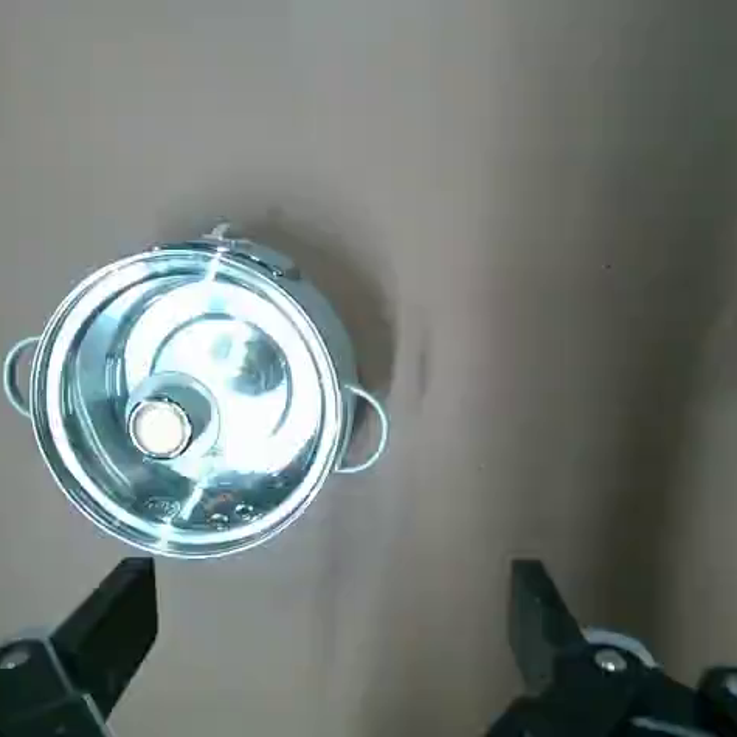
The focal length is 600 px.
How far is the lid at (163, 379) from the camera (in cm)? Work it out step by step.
Real size ≈ 24.3 cm
Opposite edges: (75, 291), (296, 513)
Size in the image = √((296 - 75)² + (513 - 291)²) = 313 px
Depth = focal length × real size / size in the image = 600 × 24.3 / 313 = 46.6 cm
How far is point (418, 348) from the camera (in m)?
0.588
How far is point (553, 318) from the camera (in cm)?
57.8
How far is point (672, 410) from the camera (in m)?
0.586
